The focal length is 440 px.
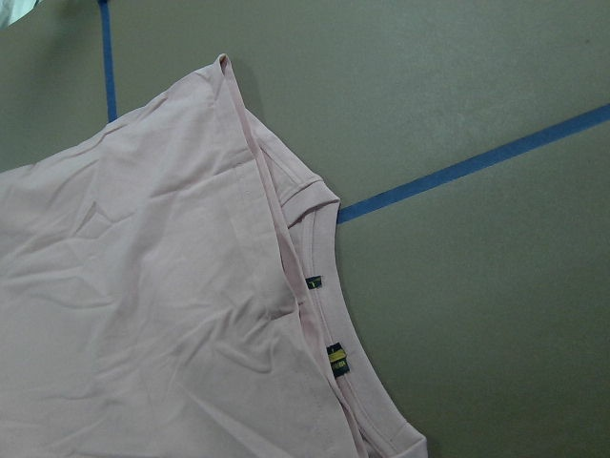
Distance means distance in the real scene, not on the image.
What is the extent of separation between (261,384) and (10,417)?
0.684 ft

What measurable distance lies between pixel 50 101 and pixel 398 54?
357mm

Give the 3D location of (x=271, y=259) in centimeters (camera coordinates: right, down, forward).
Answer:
(-2.4, 2.2, 30.4)

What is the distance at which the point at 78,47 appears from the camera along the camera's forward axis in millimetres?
471

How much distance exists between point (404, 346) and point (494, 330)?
50 millimetres

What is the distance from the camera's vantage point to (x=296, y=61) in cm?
36.1

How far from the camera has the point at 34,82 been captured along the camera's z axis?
47.7cm

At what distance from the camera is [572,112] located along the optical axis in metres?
0.271

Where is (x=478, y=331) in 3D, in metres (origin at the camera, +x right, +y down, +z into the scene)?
(0.097, 0.059, 0.248)

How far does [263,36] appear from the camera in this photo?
383mm

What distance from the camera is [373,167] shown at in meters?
0.305

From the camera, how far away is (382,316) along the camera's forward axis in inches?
10.60

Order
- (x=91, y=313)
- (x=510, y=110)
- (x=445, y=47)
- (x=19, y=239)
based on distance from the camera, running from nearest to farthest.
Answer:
(x=510, y=110) → (x=445, y=47) → (x=91, y=313) → (x=19, y=239)

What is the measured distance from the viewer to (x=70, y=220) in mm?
385

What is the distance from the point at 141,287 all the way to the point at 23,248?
0.141m

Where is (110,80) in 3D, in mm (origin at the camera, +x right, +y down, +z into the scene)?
(-194, -145, 435)

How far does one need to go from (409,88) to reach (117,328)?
0.912 feet

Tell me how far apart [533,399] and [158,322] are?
0.244 metres

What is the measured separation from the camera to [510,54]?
298 mm

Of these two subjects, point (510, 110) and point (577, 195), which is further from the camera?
point (510, 110)

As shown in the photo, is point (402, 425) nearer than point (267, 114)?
Yes

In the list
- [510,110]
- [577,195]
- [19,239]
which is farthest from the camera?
[19,239]

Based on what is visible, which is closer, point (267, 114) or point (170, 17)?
point (267, 114)
